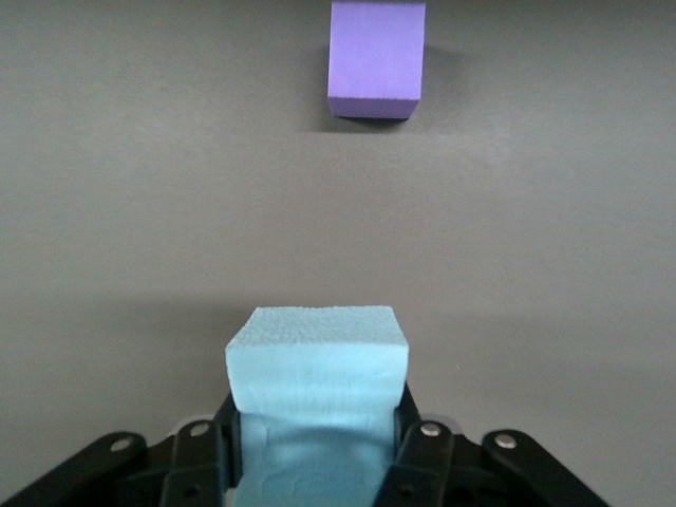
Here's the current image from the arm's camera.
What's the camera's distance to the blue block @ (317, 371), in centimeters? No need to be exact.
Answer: approximately 13 centimeters
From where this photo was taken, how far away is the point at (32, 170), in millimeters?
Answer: approximately 347 millimeters
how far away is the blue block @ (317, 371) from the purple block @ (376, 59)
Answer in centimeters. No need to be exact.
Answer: approximately 23 centimeters
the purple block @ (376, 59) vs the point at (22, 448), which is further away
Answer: the point at (22, 448)
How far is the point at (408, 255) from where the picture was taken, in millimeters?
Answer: approximately 341 millimeters
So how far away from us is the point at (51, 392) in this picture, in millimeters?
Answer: approximately 369 millimeters
